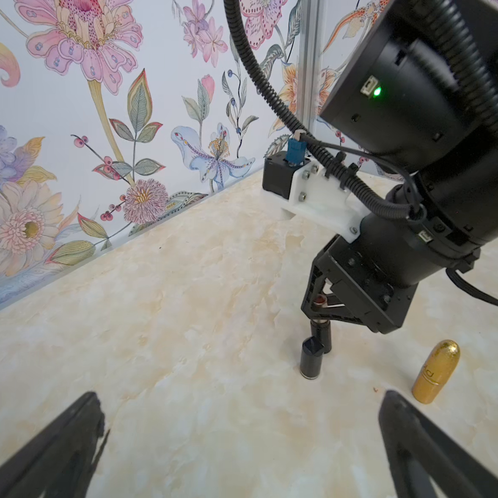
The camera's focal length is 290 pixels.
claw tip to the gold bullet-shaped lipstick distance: 20.9 cm.
